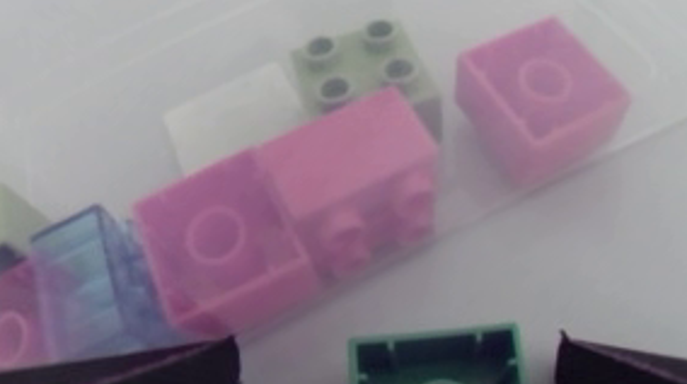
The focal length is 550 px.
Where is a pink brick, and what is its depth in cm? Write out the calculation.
Position in the image: (351, 165)
Edge pixels: (288, 217), (436, 146)
Size in the image = sqrt((436 - 288)**2 + (217 - 146)**2) = 164 px
Real size ~ 3.3 cm
Distance from the camera = focal length * real size / size in the image = 550 * 3.3 / 164 = 11.1 cm
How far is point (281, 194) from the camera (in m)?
0.107
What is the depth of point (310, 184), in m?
0.107
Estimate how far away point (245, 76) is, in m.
0.165
